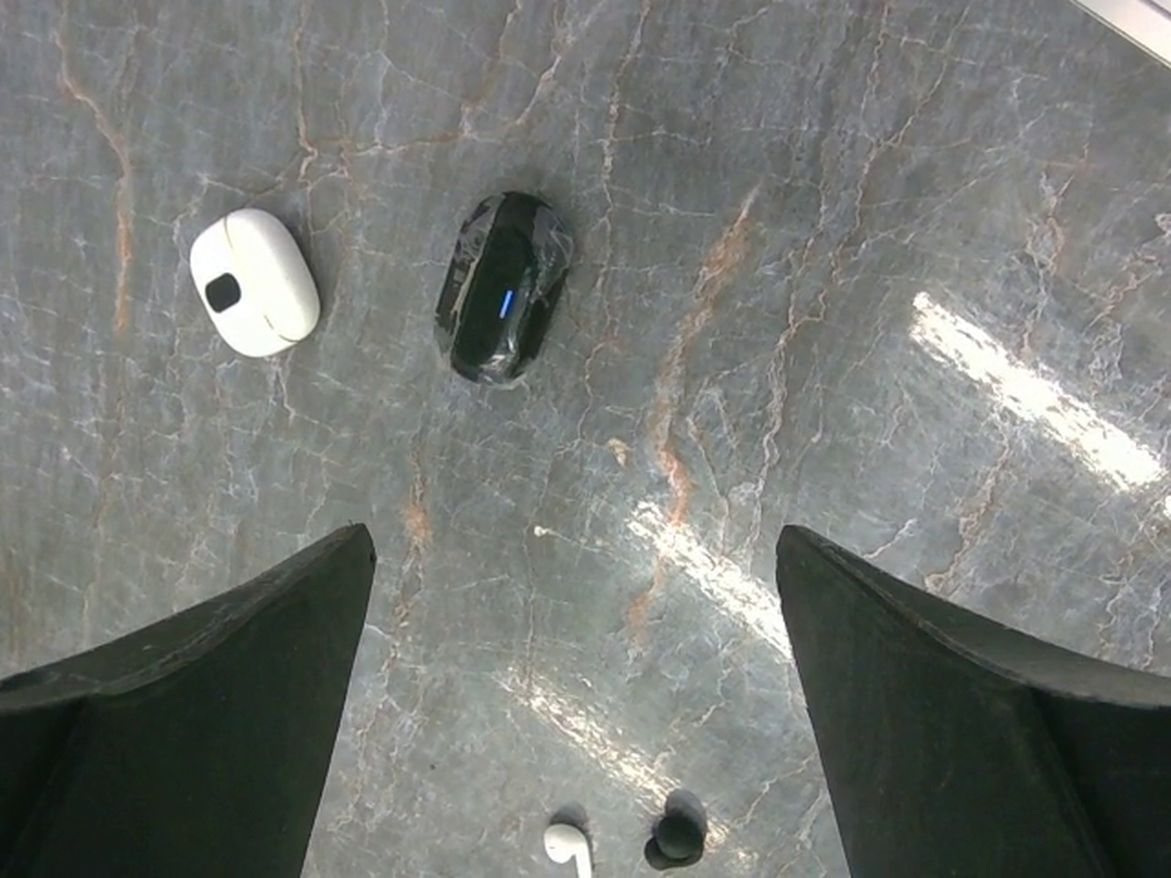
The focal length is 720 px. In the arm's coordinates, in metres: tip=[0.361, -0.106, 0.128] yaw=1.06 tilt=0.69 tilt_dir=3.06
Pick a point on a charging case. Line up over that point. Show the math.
Charging case: pixel (253, 278)
Spot straight below the gripper: (680, 421)
Error right in the picture ≈ -0.158 m
Error up in the picture ≈ 0.050 m
Picture right, in the arm's axes = (cos(yaw), sin(yaw)) = (cos(1.06), sin(1.06)) = (0.489, 0.872)
Picture up, in the arm's axes = (-sin(yaw), cos(yaw)) = (-0.872, 0.489)
Move = error right × picture right + error up × picture up = -0.158 × (0.489, 0.872) + 0.050 × (-0.872, 0.489) = (-0.121, -0.113) m
Goal = tip + move = (0.361, -0.106) + (-0.121, -0.113) = (0.240, -0.219) m
Length of the move = √((-0.121)² + (-0.113)²) = 0.166 m
Lined up already (within 0.02 m)? 0.166 ≥ 0.02, so no
